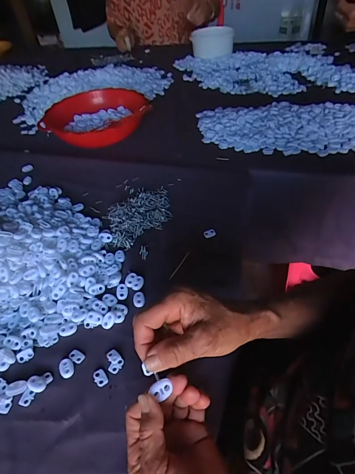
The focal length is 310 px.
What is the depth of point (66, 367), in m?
0.354
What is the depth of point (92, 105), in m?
0.692
